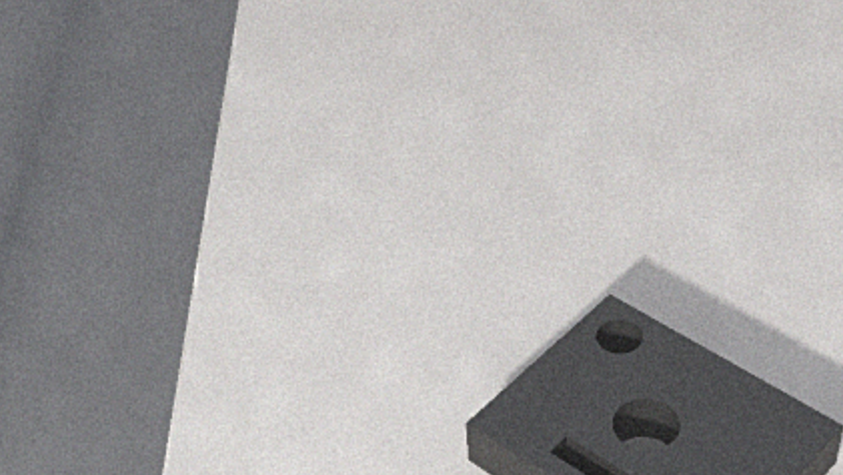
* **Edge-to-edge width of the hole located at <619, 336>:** 1.6 centimetres
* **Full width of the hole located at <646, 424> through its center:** 2.1 centimetres
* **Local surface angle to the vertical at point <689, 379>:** 90 degrees
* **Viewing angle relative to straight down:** 47 degrees
